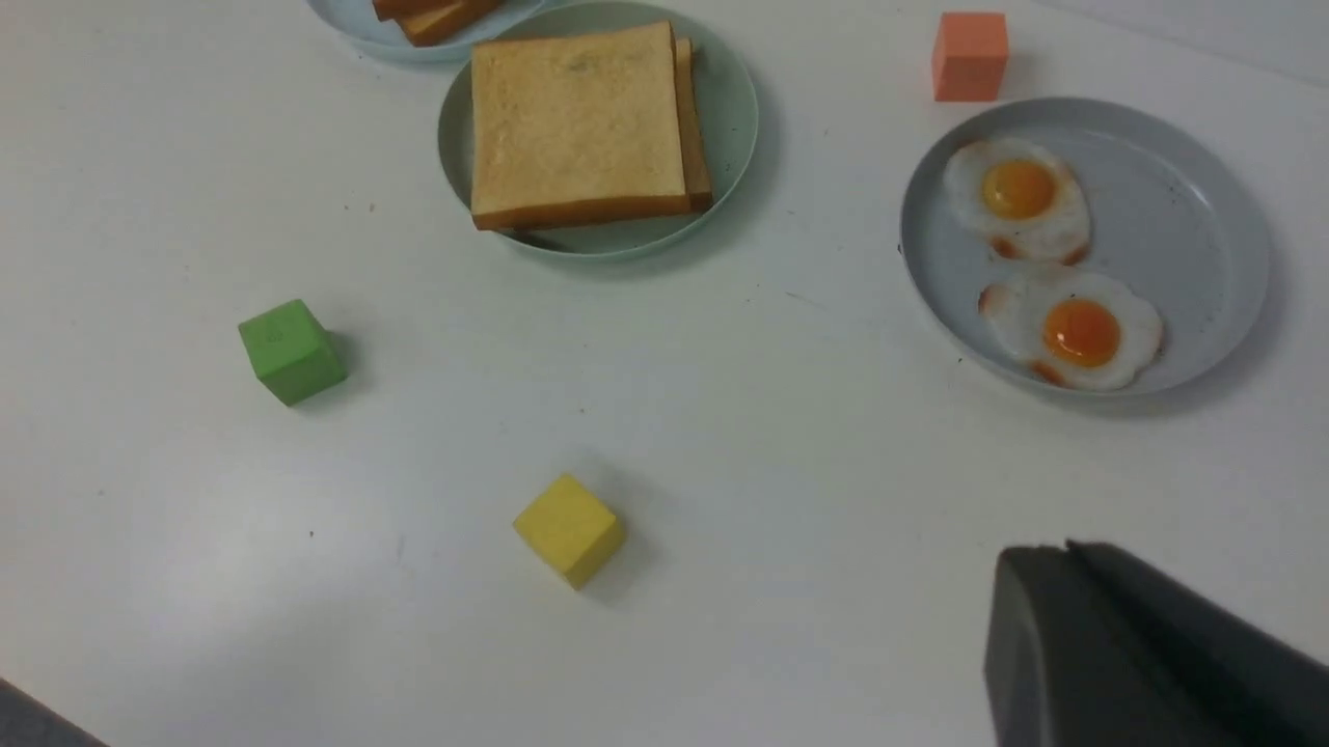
The camera sees the yellow cube at (570, 529) at a depth of 428 millimeters.
To grasp the yellow cube at (570, 529), the gripper must open about 45 millimeters.
From the image, the width of the green cube at (292, 351) is estimated at 42 millimeters.
